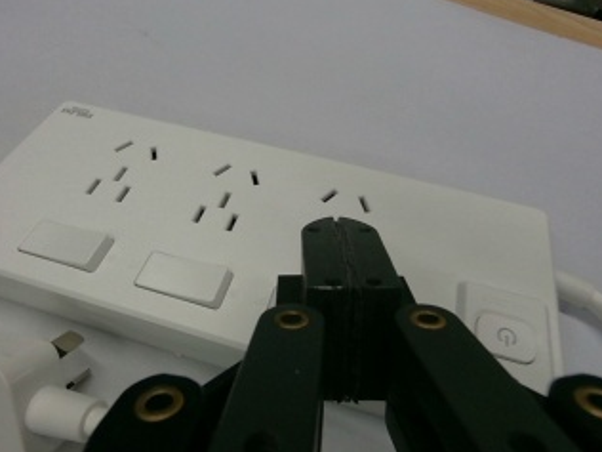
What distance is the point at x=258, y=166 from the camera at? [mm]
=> Approximately 166 mm.
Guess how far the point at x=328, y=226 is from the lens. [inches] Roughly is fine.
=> 4 in.
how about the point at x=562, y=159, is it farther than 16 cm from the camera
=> yes
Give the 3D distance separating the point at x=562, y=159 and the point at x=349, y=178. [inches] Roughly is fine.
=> My estimate is 5 in.
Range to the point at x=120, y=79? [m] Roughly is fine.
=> It's about 0.24 m away.
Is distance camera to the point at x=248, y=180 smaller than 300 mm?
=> yes
